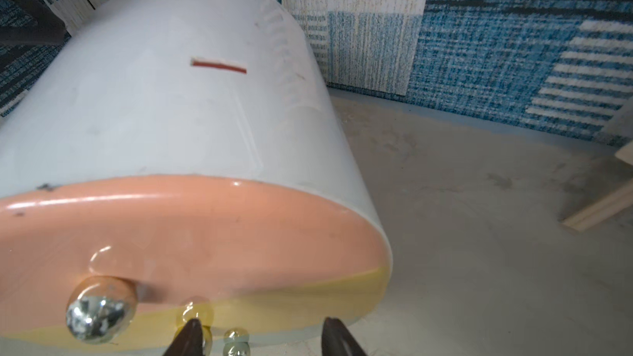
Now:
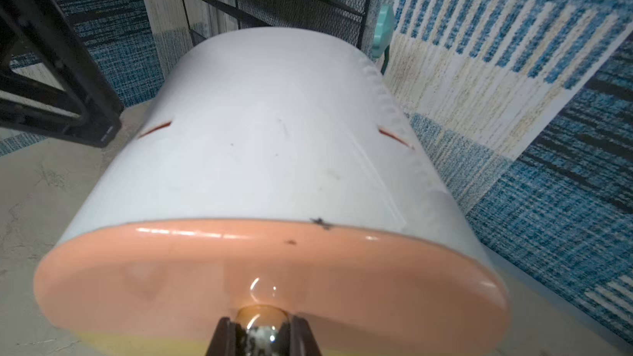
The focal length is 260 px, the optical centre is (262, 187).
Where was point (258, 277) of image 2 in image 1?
moved
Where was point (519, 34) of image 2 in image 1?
out of view
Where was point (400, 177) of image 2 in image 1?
[189, 35]
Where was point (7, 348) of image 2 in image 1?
[43, 346]
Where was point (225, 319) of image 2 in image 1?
moved
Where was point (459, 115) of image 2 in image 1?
out of view
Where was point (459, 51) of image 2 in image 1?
out of view
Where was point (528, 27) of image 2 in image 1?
out of view
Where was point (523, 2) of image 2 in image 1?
out of view
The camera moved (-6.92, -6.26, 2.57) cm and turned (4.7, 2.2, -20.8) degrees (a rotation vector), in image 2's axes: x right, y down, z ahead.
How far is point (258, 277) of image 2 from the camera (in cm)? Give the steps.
Same point in image 1: it moved, so can't triangulate
Depth by eye ≈ 8.3 cm
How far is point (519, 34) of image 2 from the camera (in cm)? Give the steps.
Same point in image 1: out of view, so can't triangulate
Depth by eye ≈ 27.1 cm
